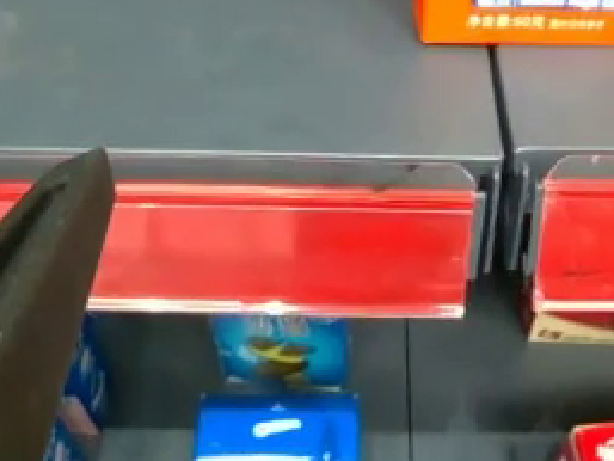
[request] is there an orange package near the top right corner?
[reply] yes, part of an orange package shows at the top right.
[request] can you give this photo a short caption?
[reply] a gripper finger reaches in beside store-style shelves with red edge strips and a few packaged goods.
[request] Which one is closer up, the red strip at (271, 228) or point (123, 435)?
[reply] The red strip at (271, 228) is nearer the lens.
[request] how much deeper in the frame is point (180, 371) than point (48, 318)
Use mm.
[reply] Depth difference is 503 millimetres.
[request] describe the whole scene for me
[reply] this is a close view of dark grey shelves with shiny red strips along their front edges. an orange package sits on the upper level, while blue and red packages are partly visible below. a dark gripper finger comes in from the left side.
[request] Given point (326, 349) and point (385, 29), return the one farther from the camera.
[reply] The more distant is point (326, 349).
